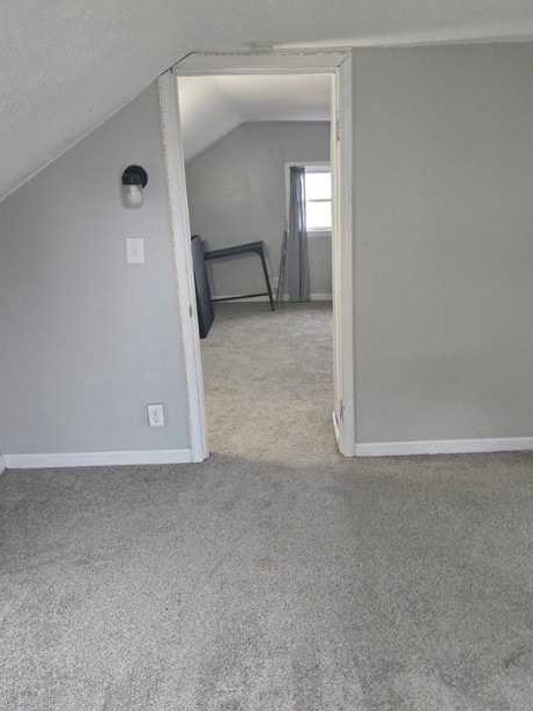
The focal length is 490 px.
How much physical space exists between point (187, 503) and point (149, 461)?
45 centimetres

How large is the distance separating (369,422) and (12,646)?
5.65 feet

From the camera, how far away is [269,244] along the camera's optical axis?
20.4ft

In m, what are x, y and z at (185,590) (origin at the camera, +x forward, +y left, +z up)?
(1.80, 0.28, -0.83)

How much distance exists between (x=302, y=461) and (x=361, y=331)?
0.75 metres

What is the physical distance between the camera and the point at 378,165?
86.6 inches

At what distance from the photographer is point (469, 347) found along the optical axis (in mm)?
2440

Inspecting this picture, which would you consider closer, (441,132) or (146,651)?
(146,651)

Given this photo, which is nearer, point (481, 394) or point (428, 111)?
point (428, 111)

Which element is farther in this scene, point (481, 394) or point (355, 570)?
point (481, 394)

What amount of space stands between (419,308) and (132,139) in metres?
1.54

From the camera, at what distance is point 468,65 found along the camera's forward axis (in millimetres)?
2058

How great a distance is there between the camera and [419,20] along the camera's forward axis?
1.65 metres

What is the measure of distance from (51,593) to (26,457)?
1.03 meters

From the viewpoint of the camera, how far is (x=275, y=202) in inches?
240

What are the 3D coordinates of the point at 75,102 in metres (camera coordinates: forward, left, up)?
(1.72, 0.67, 0.89)

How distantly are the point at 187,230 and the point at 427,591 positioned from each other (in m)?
1.80

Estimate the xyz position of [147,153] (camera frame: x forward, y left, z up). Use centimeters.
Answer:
(220, 53, 91)

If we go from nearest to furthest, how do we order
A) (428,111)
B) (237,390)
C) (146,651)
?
1. (146,651)
2. (428,111)
3. (237,390)

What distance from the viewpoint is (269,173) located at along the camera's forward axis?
598cm

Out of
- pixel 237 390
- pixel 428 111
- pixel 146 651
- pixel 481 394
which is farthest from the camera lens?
pixel 237 390

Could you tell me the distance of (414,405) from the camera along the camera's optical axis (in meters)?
2.53

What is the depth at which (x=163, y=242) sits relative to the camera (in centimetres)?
232
